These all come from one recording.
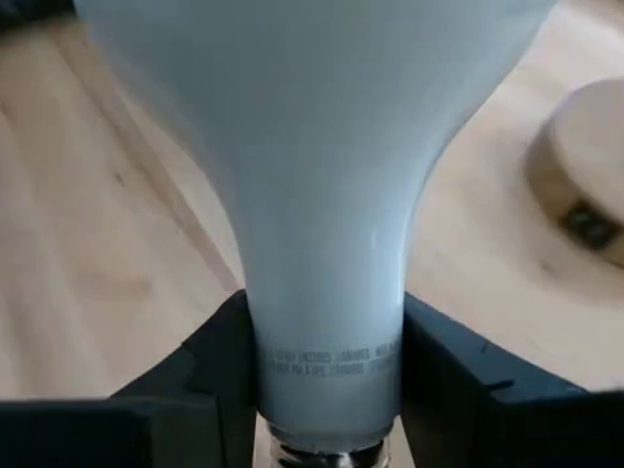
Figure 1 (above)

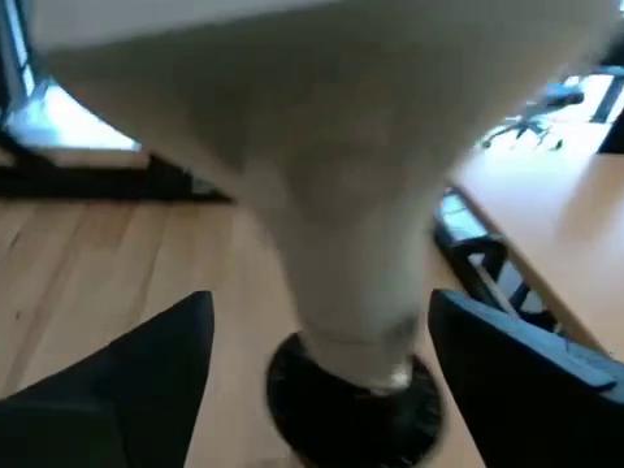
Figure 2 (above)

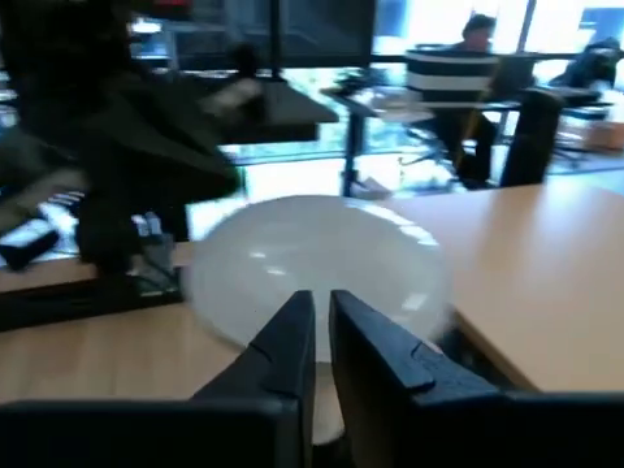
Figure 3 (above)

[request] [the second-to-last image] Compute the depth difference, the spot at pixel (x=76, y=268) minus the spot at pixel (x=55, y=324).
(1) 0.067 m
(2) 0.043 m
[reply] (1) 0.067 m
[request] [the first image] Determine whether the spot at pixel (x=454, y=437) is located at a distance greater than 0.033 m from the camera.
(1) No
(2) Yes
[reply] (2) Yes
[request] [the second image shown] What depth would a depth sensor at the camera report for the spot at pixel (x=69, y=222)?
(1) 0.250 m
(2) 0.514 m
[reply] (2) 0.514 m
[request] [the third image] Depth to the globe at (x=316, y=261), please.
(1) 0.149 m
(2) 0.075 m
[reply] (1) 0.149 m
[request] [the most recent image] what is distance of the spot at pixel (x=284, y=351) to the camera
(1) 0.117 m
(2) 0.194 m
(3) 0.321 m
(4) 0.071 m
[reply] (4) 0.071 m
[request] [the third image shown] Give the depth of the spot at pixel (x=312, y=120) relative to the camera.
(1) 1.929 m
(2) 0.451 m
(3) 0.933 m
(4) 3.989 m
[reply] (3) 0.933 m
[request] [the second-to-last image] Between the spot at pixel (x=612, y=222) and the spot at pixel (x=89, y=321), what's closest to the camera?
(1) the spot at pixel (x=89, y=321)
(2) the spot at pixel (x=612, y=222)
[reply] (1) the spot at pixel (x=89, y=321)
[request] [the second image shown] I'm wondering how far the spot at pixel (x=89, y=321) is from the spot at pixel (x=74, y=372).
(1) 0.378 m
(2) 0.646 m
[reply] (1) 0.378 m
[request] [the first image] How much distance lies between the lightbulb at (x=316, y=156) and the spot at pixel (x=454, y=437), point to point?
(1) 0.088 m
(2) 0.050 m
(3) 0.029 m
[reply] (2) 0.050 m
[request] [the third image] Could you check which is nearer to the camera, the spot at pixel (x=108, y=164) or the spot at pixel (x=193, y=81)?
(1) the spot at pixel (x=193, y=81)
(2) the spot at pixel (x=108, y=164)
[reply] (2) the spot at pixel (x=108, y=164)
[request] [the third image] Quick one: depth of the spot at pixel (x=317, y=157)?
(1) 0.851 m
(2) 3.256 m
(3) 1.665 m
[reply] (2) 3.256 m
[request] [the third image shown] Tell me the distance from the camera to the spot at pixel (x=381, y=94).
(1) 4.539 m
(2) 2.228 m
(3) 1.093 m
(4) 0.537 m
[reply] (2) 2.228 m
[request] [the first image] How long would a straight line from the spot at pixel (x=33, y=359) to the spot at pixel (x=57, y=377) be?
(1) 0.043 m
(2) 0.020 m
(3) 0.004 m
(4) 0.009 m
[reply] (2) 0.020 m
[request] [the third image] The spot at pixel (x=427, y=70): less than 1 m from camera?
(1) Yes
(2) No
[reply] (2) No
